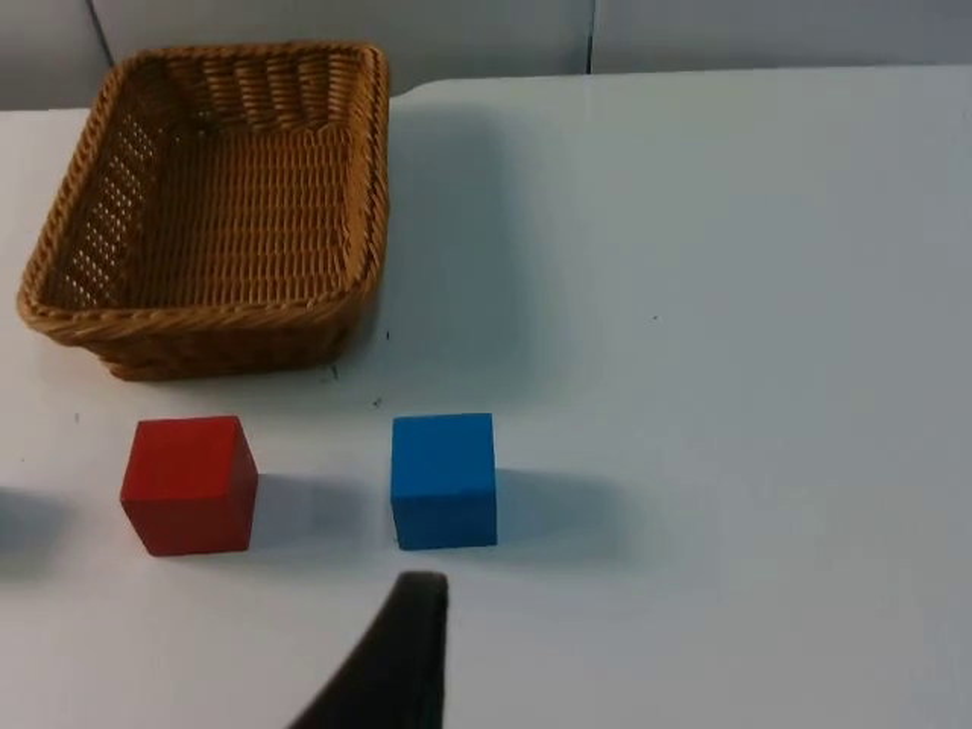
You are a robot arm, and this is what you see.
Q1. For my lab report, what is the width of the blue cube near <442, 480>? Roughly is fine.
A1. Roughly 2 inches

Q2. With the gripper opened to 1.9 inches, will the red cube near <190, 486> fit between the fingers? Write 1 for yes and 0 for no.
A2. 0

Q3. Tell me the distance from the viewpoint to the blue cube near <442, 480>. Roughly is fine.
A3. Roughly 17 inches

